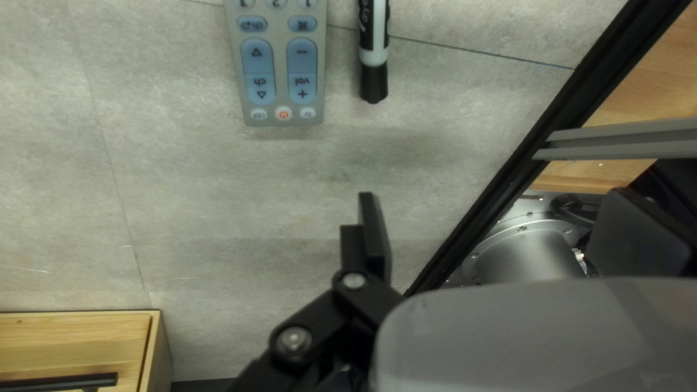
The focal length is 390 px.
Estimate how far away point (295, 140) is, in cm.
27.2
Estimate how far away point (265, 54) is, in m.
0.196
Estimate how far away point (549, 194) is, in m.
0.357
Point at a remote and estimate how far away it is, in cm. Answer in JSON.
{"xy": [280, 65], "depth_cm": 20.2}
